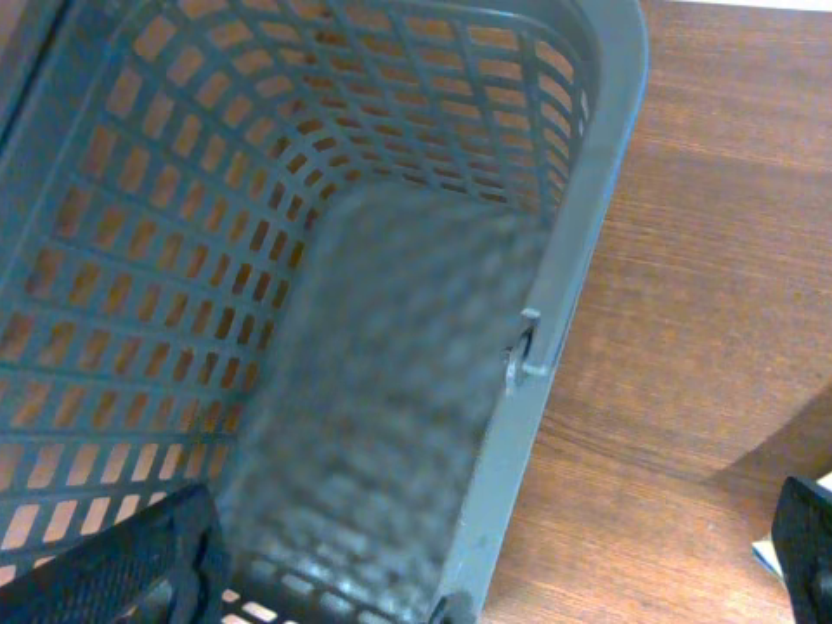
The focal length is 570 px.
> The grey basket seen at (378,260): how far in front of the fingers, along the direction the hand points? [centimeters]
39.4 cm.
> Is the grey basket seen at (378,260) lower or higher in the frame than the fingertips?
Higher.
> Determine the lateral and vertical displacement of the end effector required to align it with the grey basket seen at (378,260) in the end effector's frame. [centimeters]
Left: 10.7 cm, then down: 10.4 cm.
